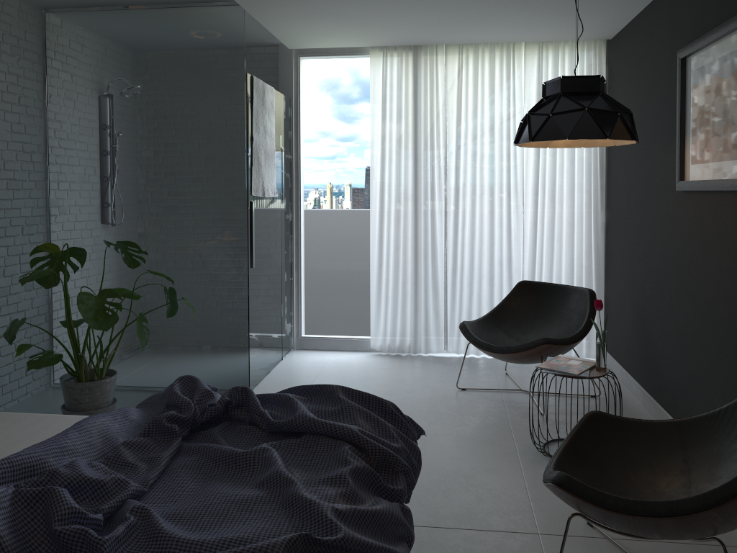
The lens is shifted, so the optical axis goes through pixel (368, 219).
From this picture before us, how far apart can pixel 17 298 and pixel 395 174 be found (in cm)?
283

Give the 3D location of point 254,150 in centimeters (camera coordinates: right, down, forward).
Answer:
(-76, -46, 424)

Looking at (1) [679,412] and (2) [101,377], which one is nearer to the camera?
(1) [679,412]

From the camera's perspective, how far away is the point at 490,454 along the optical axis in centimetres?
322

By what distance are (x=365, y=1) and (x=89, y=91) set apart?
6.38 ft

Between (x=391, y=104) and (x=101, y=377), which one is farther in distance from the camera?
(x=391, y=104)

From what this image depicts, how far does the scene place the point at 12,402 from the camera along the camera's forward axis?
3.97 m

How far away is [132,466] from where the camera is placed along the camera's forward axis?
1.87 m

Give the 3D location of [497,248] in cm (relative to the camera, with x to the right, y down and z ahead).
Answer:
(103, 23, 509)

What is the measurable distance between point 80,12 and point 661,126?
12.3ft

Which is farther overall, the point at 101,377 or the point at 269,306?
the point at 269,306

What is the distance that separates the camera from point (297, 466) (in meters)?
1.82

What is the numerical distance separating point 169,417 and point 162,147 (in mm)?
2503

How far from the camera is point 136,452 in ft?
6.38

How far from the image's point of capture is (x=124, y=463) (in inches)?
74.0

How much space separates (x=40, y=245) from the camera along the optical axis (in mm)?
3646

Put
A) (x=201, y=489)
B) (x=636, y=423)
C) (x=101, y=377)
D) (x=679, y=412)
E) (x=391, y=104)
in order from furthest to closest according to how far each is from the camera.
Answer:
(x=391, y=104) → (x=101, y=377) → (x=679, y=412) → (x=636, y=423) → (x=201, y=489)

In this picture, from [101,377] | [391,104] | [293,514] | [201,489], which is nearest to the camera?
[293,514]

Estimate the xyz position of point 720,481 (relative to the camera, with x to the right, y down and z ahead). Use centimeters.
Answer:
(118, 88, 214)

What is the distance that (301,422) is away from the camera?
77.1 inches

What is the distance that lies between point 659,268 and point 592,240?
4.31ft

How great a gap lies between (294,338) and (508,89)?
2674mm

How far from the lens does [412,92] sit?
5.11 m
